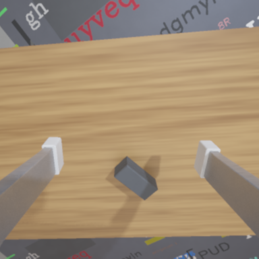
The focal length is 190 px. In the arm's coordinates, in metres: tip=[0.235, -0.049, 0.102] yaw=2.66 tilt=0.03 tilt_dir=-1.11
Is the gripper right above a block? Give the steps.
Block: at (135, 178)
Spot straight below the gripper: (128, 129)
Error right in the picture ≈ 0.009 m
Error up in the picture ≈ -0.047 m
Picture right, in the arm's axes = (cos(yaw), sin(yaw)) = (cos(2.66), sin(2.66)) = (-0.886, 0.463)
Picture up, in the arm's axes = (-sin(yaw), cos(yaw)) = (-0.463, -0.886)
Move = error right × picture right + error up × picture up = 0.009 × (-0.886, 0.463) + (-0.047) × (-0.463, -0.886) = (0.014, 0.046) m
Target = tip + move = (0.235, -0.049) + (0.014, 0.046) = (0.249, -0.003) m
Distance to move = √(0.014² + 0.046²) = 0.048 m
Lined up (within 0.02 m)? 0.048 ≥ 0.02, so no
